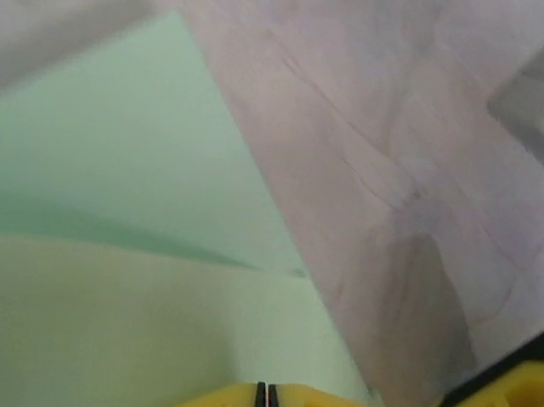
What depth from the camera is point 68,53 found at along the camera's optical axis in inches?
3.40

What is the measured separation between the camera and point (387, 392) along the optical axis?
13.3cm

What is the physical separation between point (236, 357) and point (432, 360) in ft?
0.211

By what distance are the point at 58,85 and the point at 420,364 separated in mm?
111

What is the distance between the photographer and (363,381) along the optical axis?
0.128m

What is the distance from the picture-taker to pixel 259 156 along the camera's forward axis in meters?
0.109

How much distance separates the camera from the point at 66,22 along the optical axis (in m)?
0.086

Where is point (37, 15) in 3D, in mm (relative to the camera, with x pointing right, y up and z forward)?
(-37, 30, 83)

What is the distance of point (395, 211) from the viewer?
0.443 ft

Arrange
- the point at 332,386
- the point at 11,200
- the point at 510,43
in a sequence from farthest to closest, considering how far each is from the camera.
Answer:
the point at 510,43 > the point at 332,386 > the point at 11,200

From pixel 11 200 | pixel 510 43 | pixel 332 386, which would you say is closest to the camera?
pixel 11 200

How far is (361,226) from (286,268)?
0.081ft

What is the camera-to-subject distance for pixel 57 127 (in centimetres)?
8.5

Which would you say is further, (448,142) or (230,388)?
(448,142)

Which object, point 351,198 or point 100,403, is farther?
point 351,198

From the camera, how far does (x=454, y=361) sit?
0.491 feet

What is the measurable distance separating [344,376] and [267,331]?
2.6 cm

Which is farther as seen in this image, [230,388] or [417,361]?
[417,361]

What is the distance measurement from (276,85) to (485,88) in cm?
7.9

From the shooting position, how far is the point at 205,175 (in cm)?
10.2

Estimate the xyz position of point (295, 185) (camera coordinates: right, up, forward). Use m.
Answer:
(0.005, 0.004, 0.115)

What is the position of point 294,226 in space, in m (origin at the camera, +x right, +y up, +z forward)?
(0.005, -0.005, 0.115)

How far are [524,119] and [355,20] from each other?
5.1 centimetres
